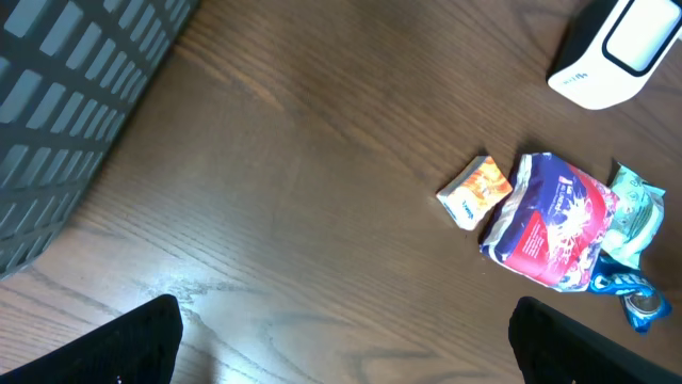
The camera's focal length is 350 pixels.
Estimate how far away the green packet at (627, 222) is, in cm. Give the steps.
True span: about 10.7 cm
Endpoints: (612, 257), (646, 182)
Span in the image = sqrt((646 - 612)^2 + (257 - 182)^2) = 82 px
Depth = focal length * true span / span in the image = 350 * 10.7 / 82 = 45.7 cm
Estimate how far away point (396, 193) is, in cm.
39.8
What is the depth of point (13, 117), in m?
0.177
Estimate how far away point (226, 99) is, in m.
0.353
